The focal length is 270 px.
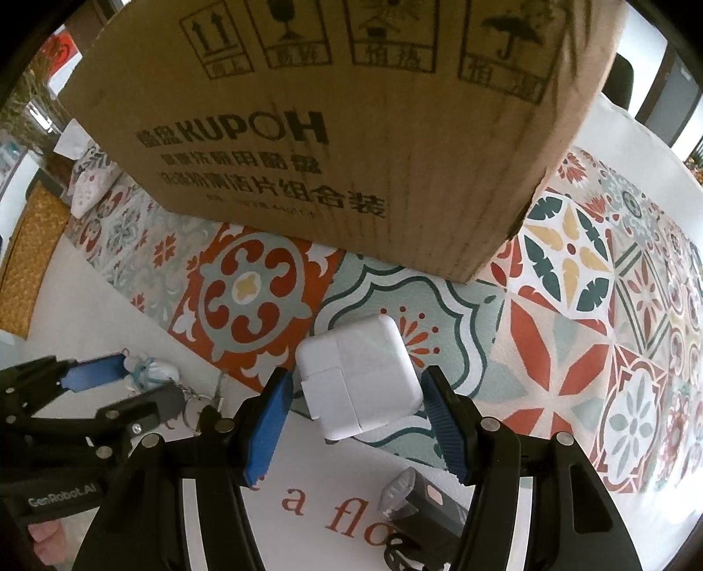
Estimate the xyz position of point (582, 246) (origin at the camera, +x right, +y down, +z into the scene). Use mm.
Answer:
(156, -38, 134)

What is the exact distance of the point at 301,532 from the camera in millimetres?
104

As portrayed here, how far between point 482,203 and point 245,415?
10.1 centimetres

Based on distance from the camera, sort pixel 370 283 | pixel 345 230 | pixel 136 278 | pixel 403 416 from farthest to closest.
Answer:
1. pixel 136 278
2. pixel 370 283
3. pixel 345 230
4. pixel 403 416

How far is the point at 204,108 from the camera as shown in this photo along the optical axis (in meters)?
0.060

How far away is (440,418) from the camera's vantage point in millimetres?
89

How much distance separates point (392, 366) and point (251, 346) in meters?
0.080

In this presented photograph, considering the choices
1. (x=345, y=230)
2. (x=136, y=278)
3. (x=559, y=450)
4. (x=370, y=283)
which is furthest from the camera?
(x=136, y=278)

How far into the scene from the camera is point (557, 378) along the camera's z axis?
0.114 meters

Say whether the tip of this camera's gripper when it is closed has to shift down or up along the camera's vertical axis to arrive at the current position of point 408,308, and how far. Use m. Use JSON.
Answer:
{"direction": "up", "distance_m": 0.034}

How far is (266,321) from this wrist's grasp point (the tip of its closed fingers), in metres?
0.057

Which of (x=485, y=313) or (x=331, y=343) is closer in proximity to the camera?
(x=331, y=343)

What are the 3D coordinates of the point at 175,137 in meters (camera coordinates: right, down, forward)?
(-0.074, -0.068, 0.077)

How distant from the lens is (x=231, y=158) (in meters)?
0.087

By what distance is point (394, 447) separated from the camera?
116mm

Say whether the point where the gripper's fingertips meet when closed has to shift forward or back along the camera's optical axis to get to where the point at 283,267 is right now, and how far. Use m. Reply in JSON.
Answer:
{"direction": "forward", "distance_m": 0.021}

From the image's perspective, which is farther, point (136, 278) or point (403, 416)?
point (136, 278)

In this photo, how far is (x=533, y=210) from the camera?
146mm

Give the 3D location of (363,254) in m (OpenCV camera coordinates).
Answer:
(0.004, -0.025, 0.144)

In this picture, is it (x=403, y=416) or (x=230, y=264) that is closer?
(x=403, y=416)

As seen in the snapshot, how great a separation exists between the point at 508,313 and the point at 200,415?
0.593 feet

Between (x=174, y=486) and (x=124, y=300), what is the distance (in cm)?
18.1

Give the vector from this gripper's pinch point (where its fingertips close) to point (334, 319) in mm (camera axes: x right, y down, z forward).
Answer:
(-12, -28, 9)

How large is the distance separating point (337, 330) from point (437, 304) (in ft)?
0.188

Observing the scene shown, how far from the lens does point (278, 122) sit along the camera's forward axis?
6.3 cm

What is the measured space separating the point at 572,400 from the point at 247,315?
193mm

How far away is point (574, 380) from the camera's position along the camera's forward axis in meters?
0.112
